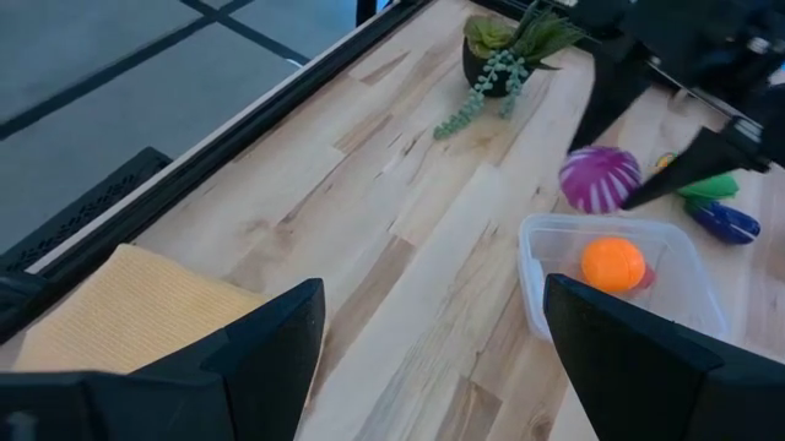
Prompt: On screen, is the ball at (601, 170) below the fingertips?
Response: No.

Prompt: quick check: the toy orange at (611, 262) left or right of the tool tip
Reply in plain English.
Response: To bring the tool in line with the toy orange at (611, 262), nudge it right.

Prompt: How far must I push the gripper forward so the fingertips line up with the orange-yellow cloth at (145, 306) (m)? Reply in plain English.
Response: The fingertips would draw level with the orange-yellow cloth at (145, 306) after a forward move of 0.168 m.

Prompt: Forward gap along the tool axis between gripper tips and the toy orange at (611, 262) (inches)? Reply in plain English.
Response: The forward distance from the fingertips along the tool axis to the toy orange at (611, 262) is 9.3 in.

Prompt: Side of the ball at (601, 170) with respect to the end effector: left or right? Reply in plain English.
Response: In the photo, the ball at (601, 170) is found to the right of the gripper.

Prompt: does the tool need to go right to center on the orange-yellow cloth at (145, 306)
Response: no

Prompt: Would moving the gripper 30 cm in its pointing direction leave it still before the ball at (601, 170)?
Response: no

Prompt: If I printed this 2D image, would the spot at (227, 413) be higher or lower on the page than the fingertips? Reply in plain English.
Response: The spot at (227, 413) is lower in the 2D image.

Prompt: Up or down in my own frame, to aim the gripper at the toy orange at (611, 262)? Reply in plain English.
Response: To aim directly at the toy orange at (611, 262), the end effector must shift, in its own frame, down.

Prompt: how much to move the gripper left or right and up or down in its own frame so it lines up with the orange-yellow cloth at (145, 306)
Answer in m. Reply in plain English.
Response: Aligning the claw with the orange-yellow cloth at (145, 306) in the gripper's frame takes 0.205 m left and 0.109 m down.

